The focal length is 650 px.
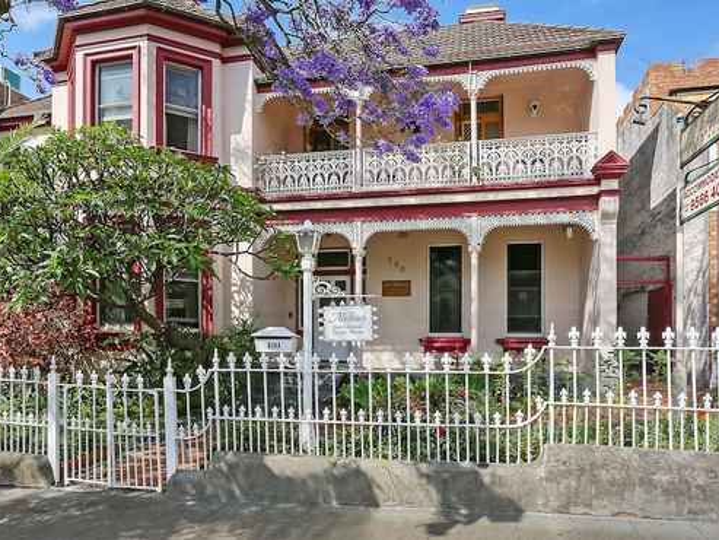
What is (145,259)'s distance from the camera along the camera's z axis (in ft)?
24.6

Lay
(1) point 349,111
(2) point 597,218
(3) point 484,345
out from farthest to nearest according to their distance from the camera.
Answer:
1. (3) point 484,345
2. (2) point 597,218
3. (1) point 349,111

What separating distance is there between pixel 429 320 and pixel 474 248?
8.30 ft

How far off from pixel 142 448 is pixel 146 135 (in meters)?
6.91

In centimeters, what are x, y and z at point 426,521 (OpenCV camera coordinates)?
(54, 207, 540)

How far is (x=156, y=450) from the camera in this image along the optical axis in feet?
20.1

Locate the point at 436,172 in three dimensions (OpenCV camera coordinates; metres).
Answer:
(1.42, -1.80, 12.20)

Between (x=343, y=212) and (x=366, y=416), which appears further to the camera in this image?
(x=343, y=212)

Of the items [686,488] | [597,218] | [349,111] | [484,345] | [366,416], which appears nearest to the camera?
[686,488]

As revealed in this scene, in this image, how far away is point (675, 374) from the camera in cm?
1009

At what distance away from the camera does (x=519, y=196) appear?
11.7 m

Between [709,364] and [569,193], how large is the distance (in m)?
3.42

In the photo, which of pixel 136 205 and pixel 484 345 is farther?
pixel 484 345

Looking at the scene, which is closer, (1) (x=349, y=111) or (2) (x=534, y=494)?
(2) (x=534, y=494)

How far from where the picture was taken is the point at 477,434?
5.84 m

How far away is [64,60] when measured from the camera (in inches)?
507

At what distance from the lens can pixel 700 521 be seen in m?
5.41

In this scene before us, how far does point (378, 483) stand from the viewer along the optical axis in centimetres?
573

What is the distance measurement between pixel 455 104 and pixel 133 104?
20.4ft

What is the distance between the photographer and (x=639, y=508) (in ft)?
18.0

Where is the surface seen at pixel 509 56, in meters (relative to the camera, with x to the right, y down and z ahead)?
(2.71, -3.88, 12.04)

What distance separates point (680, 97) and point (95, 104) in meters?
10.5

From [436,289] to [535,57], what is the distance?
490 cm
